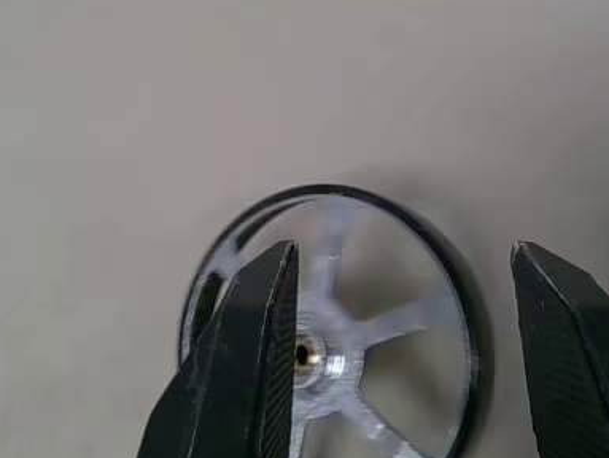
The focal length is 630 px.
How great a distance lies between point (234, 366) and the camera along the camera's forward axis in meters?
0.073

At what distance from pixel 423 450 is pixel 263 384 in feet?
0.178

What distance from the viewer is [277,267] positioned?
0.300 feet

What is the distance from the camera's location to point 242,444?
66mm

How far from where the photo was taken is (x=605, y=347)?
72 millimetres

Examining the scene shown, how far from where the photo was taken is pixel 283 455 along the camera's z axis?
7.9cm

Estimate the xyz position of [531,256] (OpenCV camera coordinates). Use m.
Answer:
(0.034, 0.004, 0.094)

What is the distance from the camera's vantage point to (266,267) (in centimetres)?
9.1

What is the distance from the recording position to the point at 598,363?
0.234 feet

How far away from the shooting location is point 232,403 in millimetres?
69

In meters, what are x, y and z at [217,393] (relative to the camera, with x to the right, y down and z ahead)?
(-0.009, 0.018, 0.070)

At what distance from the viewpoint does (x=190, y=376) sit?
73 millimetres

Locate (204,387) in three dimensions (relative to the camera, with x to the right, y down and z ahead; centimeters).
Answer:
(-1.1, 1.7, 7.1)
